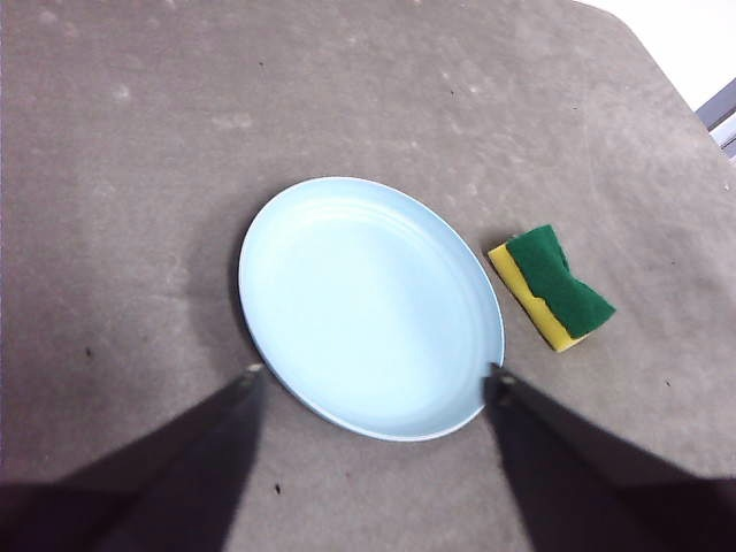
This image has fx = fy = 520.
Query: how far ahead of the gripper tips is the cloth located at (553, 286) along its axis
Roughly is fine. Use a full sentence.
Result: For the fingertips to be even with the cloth located at (553, 286), the arm must advance 30 cm.
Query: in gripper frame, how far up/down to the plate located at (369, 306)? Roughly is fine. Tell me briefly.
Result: Go 8 cm down.
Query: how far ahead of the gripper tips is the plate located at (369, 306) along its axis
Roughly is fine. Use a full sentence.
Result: For the fingertips to be even with the plate located at (369, 306), the arm must advance 23 cm.
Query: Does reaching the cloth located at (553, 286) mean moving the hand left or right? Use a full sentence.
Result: The lateral correction needed for the cloth located at (553, 286) is to the right.
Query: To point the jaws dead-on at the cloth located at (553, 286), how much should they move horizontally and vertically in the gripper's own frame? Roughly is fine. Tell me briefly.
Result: You'd move 15 cm right and 9 cm down.
